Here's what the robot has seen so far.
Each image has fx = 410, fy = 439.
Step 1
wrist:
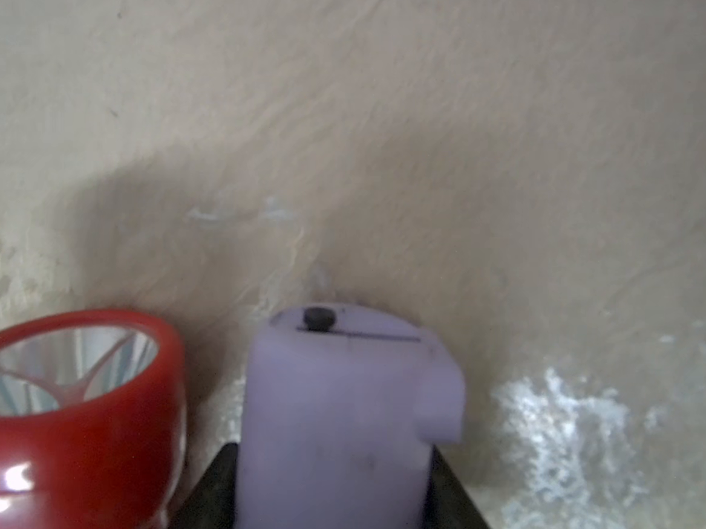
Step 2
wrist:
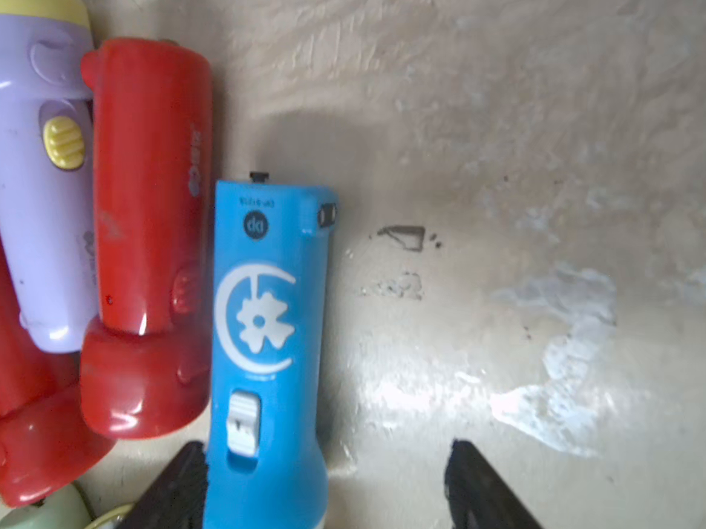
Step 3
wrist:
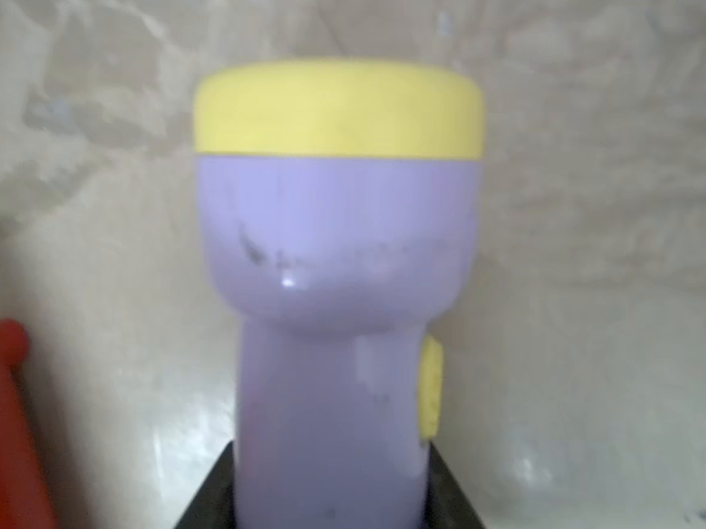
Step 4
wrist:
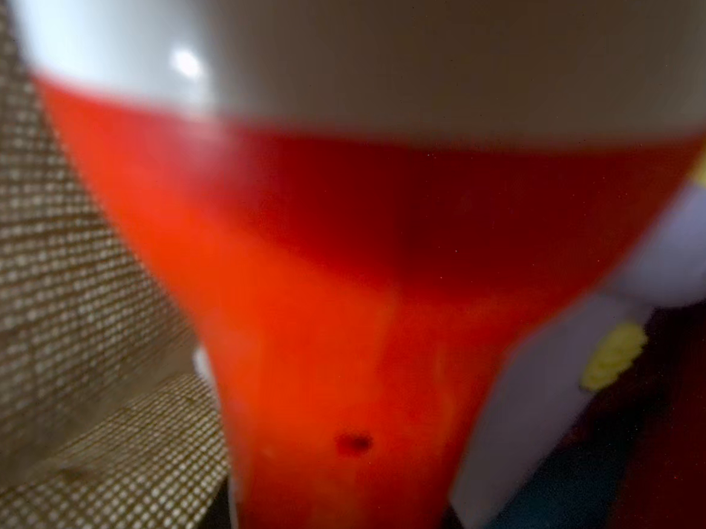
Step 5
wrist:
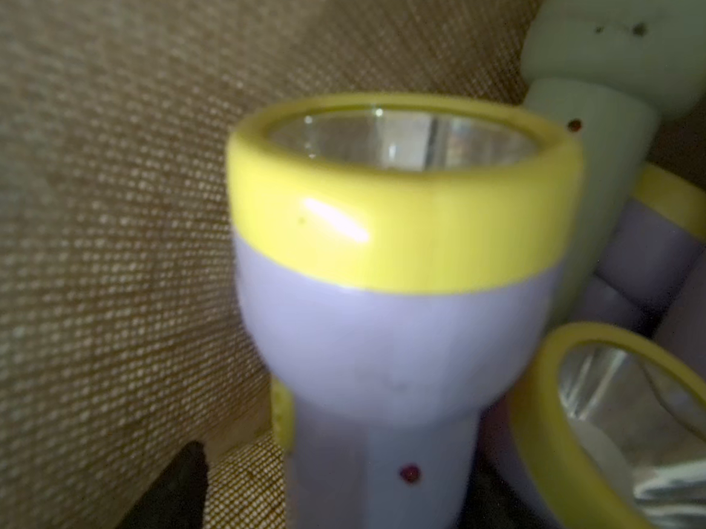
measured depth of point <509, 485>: 0.081m
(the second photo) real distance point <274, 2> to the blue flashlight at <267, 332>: 0.101m
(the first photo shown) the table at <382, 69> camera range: 0.083m
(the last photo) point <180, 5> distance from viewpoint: 0.057m
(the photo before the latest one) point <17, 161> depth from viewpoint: 0.061m
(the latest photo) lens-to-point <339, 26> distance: 0.076m
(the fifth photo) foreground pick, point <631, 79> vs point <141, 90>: point <141, 90>
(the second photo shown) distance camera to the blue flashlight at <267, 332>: 0.124m
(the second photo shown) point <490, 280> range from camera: 0.135m
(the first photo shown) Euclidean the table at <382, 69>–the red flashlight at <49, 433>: 0.086m
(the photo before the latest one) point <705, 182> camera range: 0.077m
